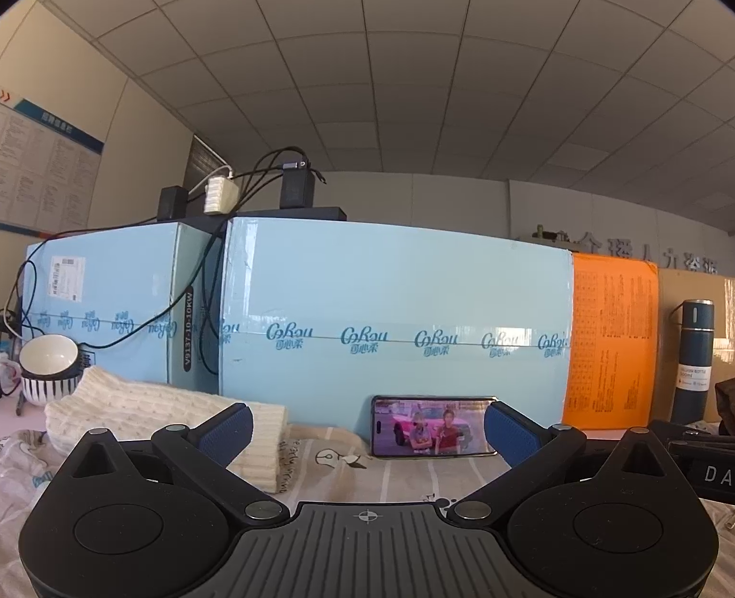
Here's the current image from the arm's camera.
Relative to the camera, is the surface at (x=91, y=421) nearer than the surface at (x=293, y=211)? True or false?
True
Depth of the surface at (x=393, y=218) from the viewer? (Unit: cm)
413.0
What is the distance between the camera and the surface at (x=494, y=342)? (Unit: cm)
43.1
